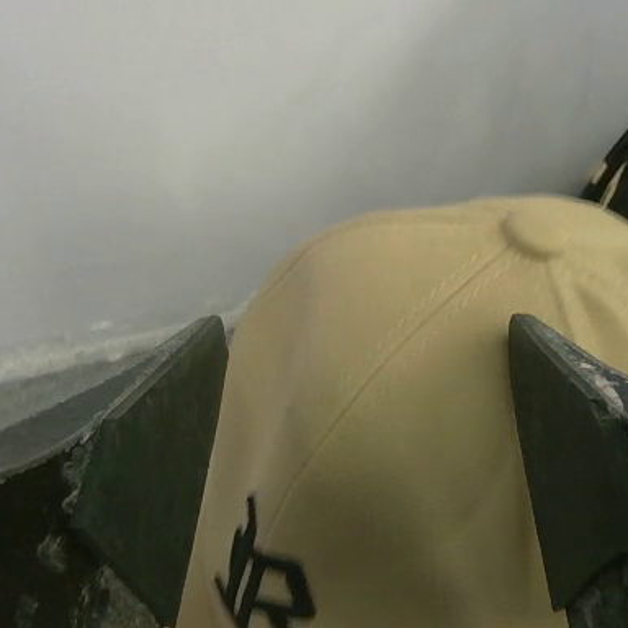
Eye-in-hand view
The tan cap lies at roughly 146 mm from the camera.
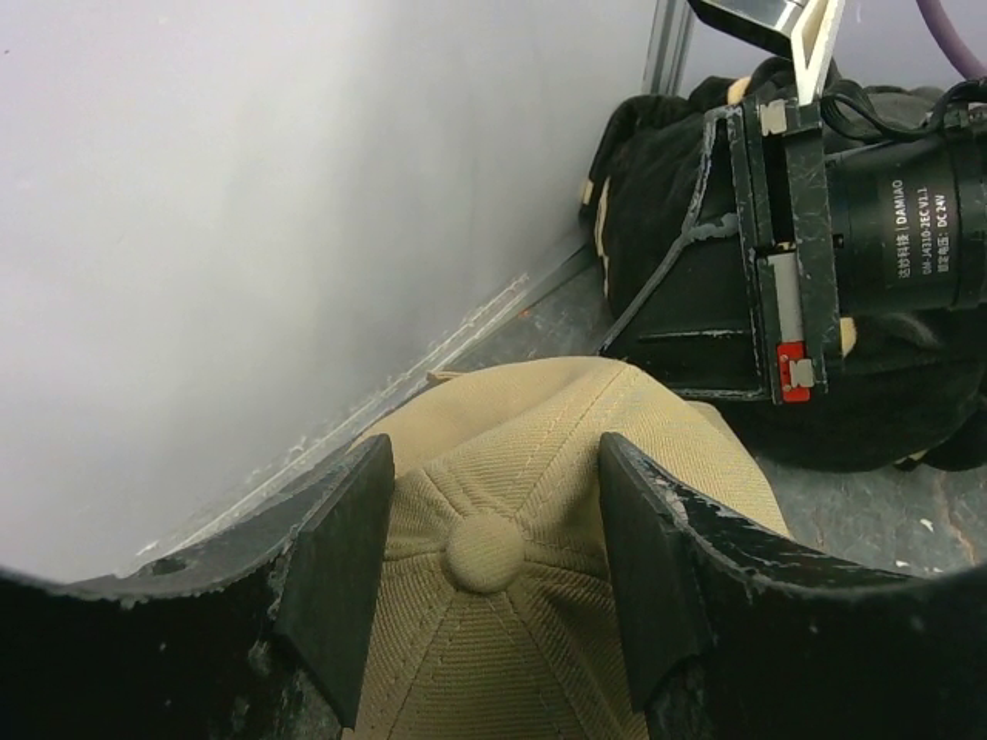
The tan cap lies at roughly 124 mm from the camera.
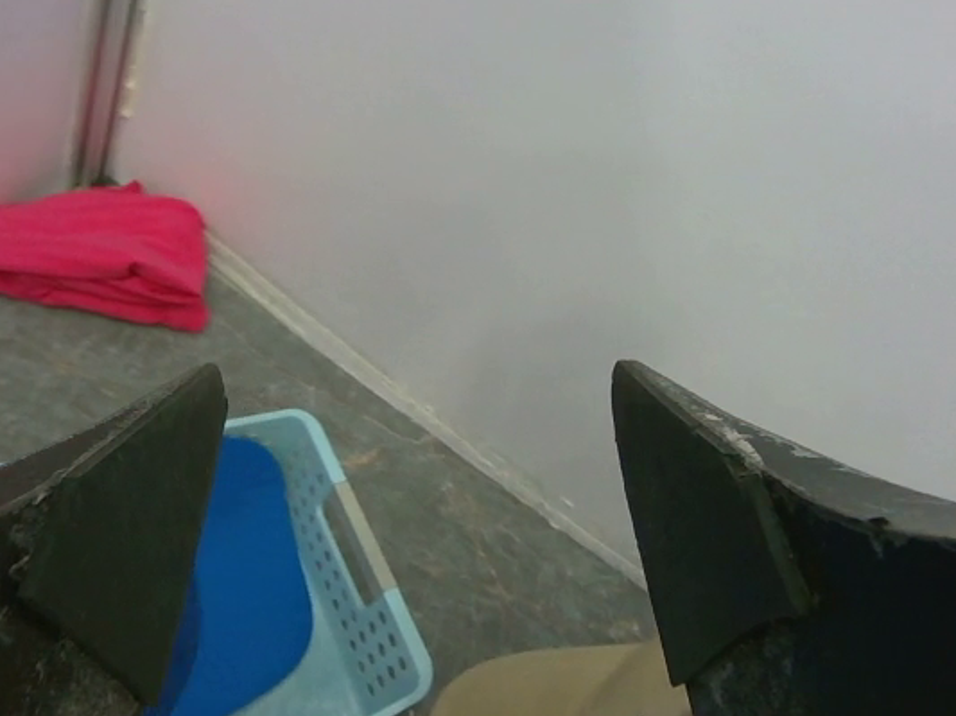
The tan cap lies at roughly 400 mm from the camera.
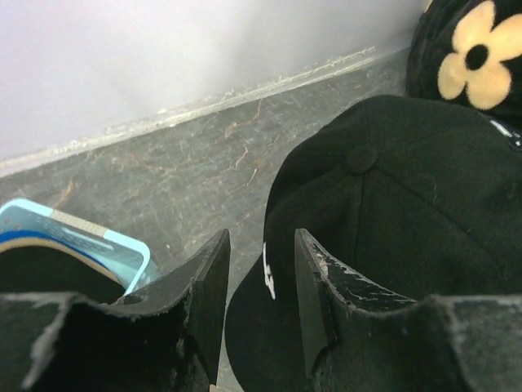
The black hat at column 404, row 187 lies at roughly 153 mm from the camera.
